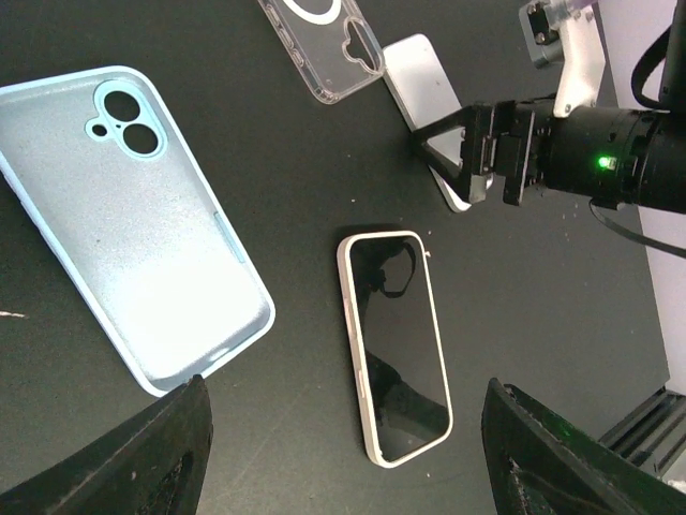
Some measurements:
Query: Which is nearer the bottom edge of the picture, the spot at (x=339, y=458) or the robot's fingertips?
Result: The spot at (x=339, y=458).
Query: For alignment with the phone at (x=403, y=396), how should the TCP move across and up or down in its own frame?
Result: Right by 0.037 m; down by 0.131 m.
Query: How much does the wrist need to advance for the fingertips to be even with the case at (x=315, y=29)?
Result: 0.252 m.
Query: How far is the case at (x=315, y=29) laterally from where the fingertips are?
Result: Left by 0.024 m.
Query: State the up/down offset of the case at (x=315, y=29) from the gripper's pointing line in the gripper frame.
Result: Up by 0.091 m.
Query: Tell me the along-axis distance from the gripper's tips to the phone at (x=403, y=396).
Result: 0.142 m.
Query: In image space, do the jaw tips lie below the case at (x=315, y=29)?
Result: Yes.
